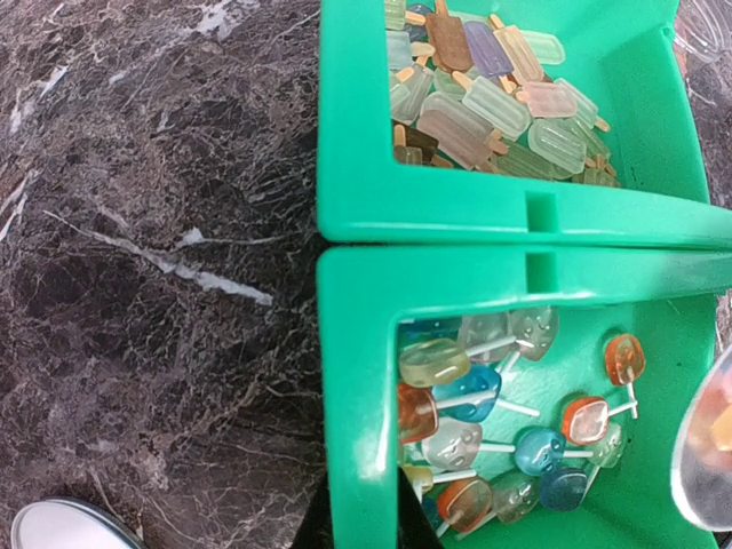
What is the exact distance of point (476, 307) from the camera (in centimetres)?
5.7

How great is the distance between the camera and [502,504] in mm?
132

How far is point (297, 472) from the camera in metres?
0.15

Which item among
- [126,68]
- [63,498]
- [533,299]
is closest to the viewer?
[533,299]

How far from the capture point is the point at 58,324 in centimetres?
13.6

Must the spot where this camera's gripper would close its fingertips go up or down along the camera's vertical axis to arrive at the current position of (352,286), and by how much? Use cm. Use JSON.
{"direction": "up", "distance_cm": 5.3}

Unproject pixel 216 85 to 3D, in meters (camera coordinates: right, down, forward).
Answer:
(-0.063, -0.086, 0.155)

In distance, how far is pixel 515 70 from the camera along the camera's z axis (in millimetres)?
137

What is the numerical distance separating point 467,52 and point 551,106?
43 mm

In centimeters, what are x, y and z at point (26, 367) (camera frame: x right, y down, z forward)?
(-15.0, 4.2, 13.1)

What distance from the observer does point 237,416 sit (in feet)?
0.47

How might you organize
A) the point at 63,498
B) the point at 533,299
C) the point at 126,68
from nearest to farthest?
the point at 533,299 < the point at 63,498 < the point at 126,68

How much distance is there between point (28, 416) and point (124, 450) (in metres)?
0.05

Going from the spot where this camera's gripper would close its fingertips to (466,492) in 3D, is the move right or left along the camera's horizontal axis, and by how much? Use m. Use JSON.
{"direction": "right", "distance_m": 0.039}

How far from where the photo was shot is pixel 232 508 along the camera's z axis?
14.1 cm

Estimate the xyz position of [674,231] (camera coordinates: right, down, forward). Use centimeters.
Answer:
(6.9, -1.0, 6.6)

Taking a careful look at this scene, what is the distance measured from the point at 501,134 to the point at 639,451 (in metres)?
0.16

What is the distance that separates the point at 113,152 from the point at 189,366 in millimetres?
100

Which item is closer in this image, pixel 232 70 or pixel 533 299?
pixel 533 299

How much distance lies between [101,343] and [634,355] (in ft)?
0.76

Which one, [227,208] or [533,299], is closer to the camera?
[533,299]

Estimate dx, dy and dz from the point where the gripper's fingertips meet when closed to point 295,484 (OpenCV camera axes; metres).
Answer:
(-0.028, 0.032, 0.053)

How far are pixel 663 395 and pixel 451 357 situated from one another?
0.368 ft

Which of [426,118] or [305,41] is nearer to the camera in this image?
[426,118]

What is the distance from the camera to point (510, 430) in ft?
0.46

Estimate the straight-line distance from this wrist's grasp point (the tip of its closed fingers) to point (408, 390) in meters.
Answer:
0.04

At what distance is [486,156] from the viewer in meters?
0.13
